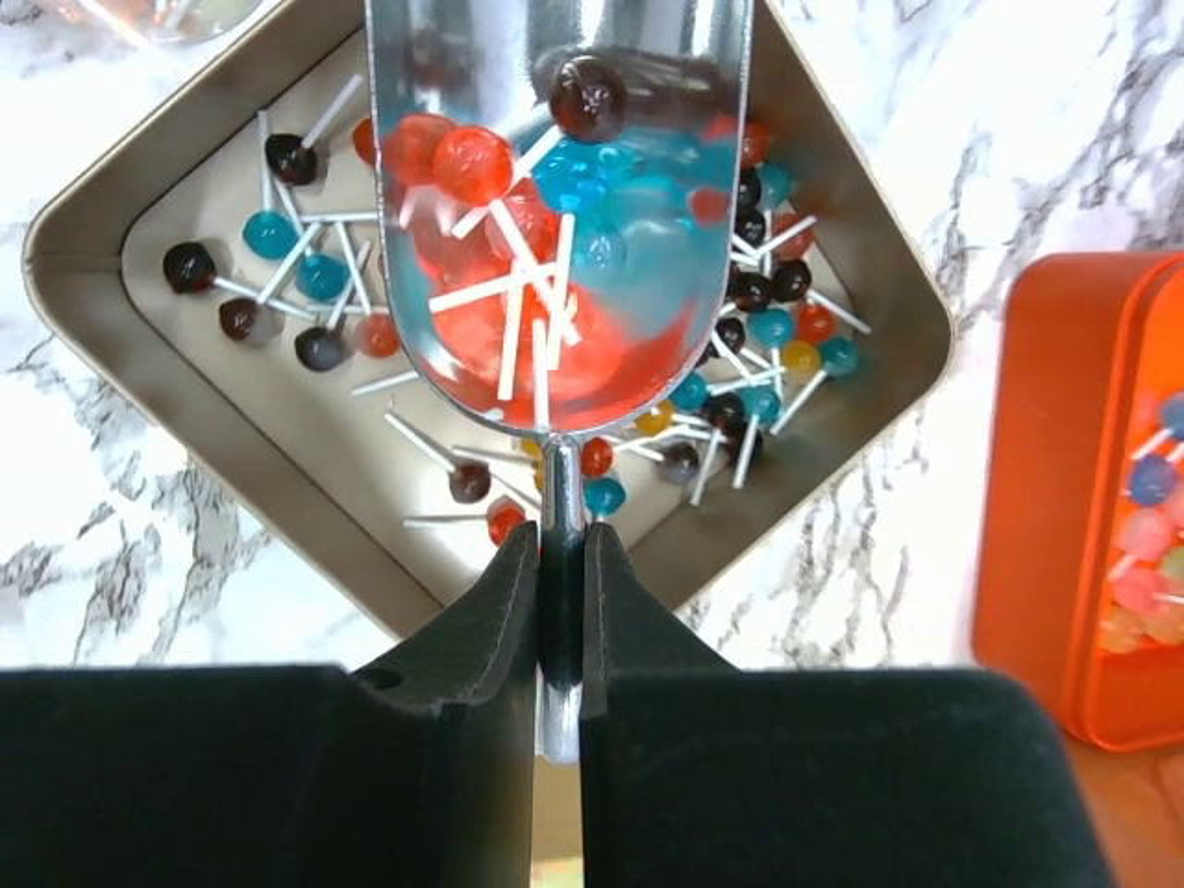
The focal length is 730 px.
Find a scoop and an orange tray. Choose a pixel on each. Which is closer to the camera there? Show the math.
Scoop: at (552, 134), depth ≈ 11.2 cm
Orange tray: at (1079, 618), depth ≈ 26.0 cm
Depths: 11.2 < 26.0
Answer: scoop
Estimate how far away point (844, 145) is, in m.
0.195
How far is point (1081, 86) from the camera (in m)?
0.266
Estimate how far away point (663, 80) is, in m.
0.109
